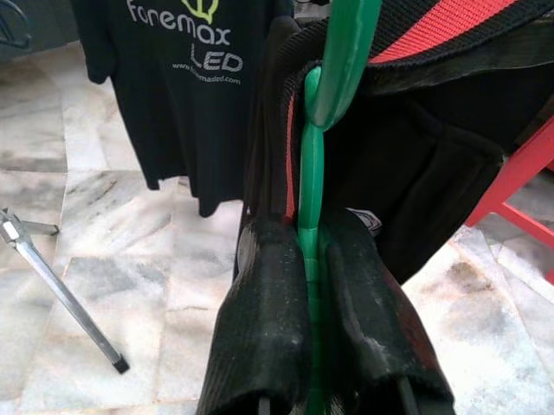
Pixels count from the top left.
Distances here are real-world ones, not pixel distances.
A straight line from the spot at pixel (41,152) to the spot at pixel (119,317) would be 66.5 centimeters long.
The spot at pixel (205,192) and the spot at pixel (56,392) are 54.0 centimeters apart.
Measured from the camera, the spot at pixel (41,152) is 113.9 centimeters away.
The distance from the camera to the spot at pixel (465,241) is 107.4 centimeters.
